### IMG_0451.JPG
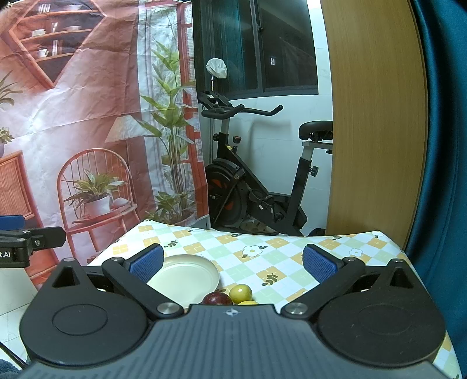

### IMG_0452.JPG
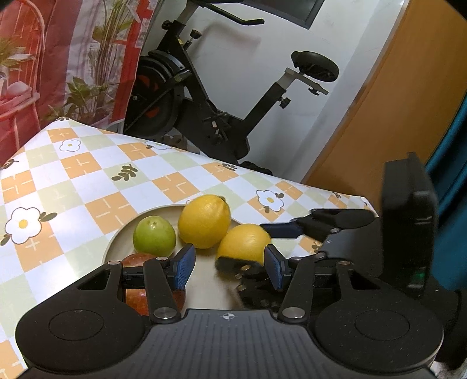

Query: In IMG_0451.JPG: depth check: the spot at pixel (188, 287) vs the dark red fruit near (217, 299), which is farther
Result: The spot at pixel (188, 287)
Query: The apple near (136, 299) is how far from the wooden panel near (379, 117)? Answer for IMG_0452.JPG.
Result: 26.0 inches
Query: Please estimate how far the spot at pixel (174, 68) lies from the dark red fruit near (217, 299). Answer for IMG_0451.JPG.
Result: 46.4 inches
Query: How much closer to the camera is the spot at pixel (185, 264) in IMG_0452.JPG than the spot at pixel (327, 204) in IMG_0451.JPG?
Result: 46.3 inches
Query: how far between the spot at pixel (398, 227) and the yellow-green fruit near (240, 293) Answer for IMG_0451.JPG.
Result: 21.2 inches
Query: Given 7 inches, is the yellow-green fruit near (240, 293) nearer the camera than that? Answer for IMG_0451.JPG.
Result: No
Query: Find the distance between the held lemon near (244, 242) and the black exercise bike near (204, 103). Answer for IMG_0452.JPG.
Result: 34.2 inches
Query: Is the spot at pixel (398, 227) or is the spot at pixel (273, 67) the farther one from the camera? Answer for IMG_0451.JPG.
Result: The spot at pixel (273, 67)
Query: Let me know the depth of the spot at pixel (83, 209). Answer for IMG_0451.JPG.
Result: 33.6 inches
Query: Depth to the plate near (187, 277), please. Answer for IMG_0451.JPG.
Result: 19.2 inches
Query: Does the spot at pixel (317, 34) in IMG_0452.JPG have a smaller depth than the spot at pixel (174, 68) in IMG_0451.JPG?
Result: Yes
